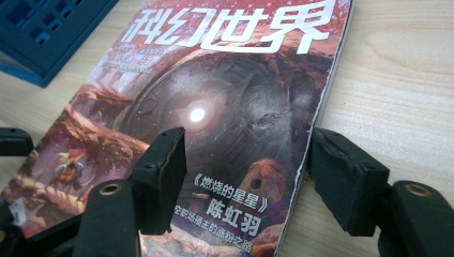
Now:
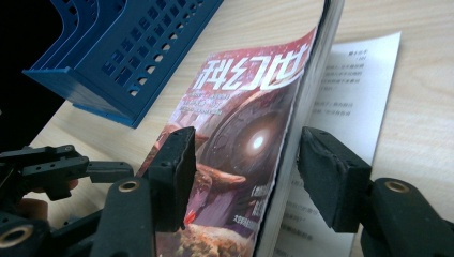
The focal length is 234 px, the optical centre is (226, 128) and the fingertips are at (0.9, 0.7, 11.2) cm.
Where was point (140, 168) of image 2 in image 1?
[44, 137]
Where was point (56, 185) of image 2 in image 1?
out of view
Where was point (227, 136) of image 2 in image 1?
[156, 100]
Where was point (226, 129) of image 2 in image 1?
[155, 90]
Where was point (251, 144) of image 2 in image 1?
[186, 114]
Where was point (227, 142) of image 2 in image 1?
[155, 107]
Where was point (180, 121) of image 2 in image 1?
[100, 80]
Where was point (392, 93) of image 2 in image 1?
[342, 59]
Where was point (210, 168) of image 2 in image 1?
[131, 138]
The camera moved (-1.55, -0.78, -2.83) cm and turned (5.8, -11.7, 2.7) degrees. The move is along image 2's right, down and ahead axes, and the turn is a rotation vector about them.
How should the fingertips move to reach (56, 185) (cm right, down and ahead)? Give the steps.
Same point in image 1: out of view, so can't triangulate
Depth ≈ 21.1 cm
Right of the camera ≈ -15.6 cm
Down from the camera ≈ 5.3 cm
From the fingertips = (right, down, depth) - fingertips = (-15.6, 5.3, 21.1) - (0.9, 0.7, 11.2) = (-16.5, 4.6, 9.9) cm
Is that point where the fingertips would close? no
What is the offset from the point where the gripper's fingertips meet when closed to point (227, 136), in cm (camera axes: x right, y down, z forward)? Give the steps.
Same point in image 1: (156, 100)
Lens distortion: small
Without the rotation = (156, 100) rotated by (-5.8, 11.7, -2.7) degrees = (205, 127)
Disparity in x = 205 - 227 = -22 px
Pixels from centre = 205 - 226 = -21 px
Depth = (focal length × move right - pixels from centre × move ahead) / disparity = (234 × (-1.55) - (-21) × (-2.83)) / (-22) = (-362.7 - 59.43) / (-22) = -422.13 / (-22) = 19.2 cm
Right of the camera = (x - centre x) × depth / focal length = (227 - 226) × 19.2 / 234 = 0.1 cm
Down from the camera = (y - centre y) × depth / focal length = (136 - 128) × 19.2 / 234 = 0.7 cm
From the fingertips = (right, down, depth) - fingertips = (0.1, 0.7, 19.2) - (0.9, 0.7, 11.2) = (-0.8, 0.0, 8.0) cm
Is that point where the fingertips would close? no
